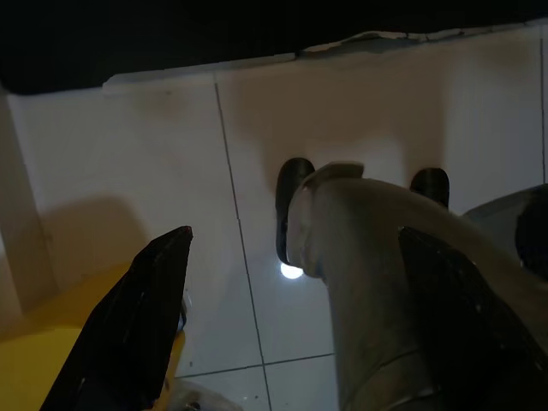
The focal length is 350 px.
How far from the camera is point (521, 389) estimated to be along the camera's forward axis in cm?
6.5

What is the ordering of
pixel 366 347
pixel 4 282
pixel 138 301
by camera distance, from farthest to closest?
1. pixel 4 282
2. pixel 366 347
3. pixel 138 301

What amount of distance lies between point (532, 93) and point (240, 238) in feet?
1.84

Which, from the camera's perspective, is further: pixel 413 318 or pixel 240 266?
pixel 240 266

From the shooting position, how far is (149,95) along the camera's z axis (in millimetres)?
570

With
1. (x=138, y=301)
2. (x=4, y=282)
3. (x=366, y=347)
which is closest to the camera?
(x=138, y=301)

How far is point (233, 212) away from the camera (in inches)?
24.03

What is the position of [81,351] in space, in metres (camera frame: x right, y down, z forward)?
(-0.037, 0.028, 0.066)

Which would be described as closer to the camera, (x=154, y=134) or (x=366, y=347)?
(x=366, y=347)

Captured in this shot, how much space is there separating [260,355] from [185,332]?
15.1cm

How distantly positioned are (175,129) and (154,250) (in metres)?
0.53

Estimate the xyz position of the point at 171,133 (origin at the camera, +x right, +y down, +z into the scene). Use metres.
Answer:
(-0.176, -0.119, 0.582)

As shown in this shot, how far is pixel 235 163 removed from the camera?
0.60 metres

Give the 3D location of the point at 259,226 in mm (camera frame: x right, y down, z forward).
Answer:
(-30, 39, 620)

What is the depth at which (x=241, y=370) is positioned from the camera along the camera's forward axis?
2.198ft

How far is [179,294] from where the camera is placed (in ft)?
0.32

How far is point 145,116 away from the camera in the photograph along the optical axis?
1.887 ft

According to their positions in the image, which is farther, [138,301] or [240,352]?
[240,352]

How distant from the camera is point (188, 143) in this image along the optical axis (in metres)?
0.59

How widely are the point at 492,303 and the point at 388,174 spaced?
551 mm

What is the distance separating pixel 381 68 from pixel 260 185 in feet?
0.91

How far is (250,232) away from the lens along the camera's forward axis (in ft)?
2.03

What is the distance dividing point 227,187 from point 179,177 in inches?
3.25
